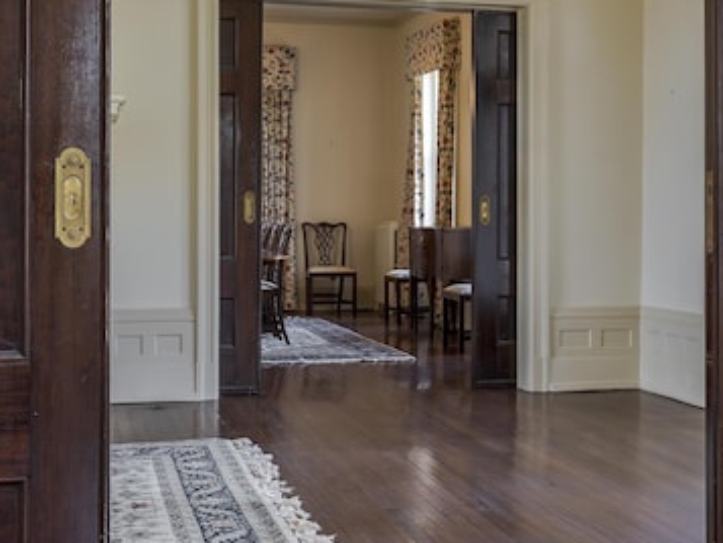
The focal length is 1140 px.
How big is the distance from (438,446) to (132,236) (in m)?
2.27

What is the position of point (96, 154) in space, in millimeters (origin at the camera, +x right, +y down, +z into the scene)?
(-496, -219, 2150)

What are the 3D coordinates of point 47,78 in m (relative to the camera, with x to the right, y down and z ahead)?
(-0.58, -0.36, 2.11)

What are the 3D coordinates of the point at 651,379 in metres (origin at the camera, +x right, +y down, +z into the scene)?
(1.80, 0.67, 7.07)

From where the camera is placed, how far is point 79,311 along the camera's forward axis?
7.06ft

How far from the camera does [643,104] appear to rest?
23.3 feet

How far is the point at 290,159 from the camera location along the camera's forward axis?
12647 millimetres

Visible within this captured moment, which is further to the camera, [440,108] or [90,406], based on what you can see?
[440,108]

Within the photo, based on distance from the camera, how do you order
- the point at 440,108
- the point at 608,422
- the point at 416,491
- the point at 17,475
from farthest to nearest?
the point at 440,108, the point at 608,422, the point at 416,491, the point at 17,475

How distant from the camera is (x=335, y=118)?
12835 mm

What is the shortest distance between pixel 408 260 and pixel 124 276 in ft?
18.4

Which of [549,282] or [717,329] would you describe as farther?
[549,282]

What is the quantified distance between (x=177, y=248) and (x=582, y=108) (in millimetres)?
2629

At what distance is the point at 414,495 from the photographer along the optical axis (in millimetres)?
4528

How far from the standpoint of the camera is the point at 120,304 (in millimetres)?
6573

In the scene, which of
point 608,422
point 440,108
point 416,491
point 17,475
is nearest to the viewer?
point 17,475

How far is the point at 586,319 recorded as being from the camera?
710 centimetres

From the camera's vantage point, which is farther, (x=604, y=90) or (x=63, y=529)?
(x=604, y=90)

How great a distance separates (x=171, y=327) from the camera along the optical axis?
665 centimetres

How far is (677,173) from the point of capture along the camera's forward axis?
22.0 feet

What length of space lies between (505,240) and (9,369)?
541cm

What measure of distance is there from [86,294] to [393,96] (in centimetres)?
1091

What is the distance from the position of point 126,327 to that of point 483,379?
2.25 meters
